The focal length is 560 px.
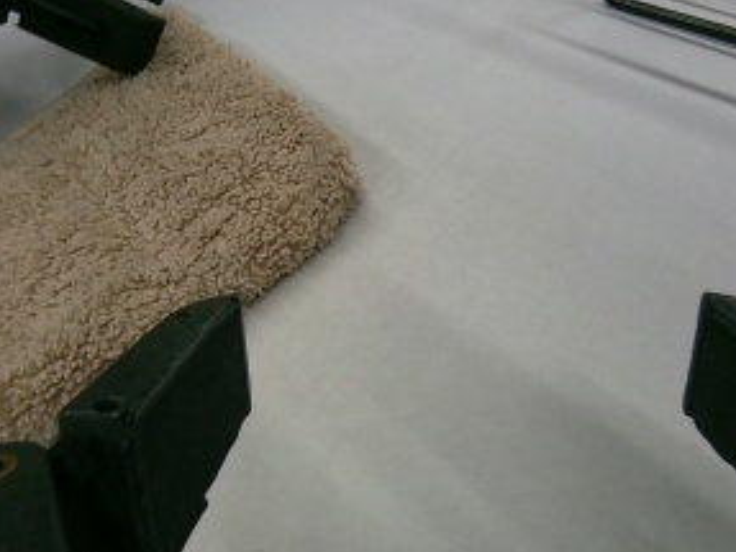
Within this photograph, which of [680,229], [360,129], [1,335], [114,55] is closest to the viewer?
[680,229]

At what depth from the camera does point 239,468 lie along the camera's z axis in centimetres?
14.0

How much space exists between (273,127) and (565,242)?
4.02 inches

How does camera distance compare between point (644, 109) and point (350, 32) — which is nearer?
point (644, 109)

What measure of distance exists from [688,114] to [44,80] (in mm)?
264

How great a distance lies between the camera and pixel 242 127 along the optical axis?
19.2 centimetres

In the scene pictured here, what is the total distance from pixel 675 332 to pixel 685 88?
89mm

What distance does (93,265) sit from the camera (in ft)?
0.572

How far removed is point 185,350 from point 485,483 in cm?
7.7

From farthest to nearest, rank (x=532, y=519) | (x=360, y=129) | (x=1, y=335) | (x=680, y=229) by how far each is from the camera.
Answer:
1. (x=360, y=129)
2. (x=1, y=335)
3. (x=680, y=229)
4. (x=532, y=519)

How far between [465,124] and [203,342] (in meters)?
0.131

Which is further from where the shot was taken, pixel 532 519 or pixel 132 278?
pixel 132 278

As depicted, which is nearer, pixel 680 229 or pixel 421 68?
pixel 680 229

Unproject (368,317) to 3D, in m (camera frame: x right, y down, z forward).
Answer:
(0.000, 0.011, 0.155)

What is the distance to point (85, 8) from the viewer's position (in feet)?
0.695

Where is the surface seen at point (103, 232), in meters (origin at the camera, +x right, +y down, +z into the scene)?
(-0.082, -0.014, 0.182)

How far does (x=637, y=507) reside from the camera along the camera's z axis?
0.113m

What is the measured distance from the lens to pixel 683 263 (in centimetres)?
13.9

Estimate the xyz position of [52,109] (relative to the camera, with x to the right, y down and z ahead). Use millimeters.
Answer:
(-122, -65, 228)

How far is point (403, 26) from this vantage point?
222 millimetres

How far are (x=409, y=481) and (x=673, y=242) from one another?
0.093 m

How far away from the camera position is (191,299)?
162 millimetres

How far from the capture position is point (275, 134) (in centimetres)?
18.7
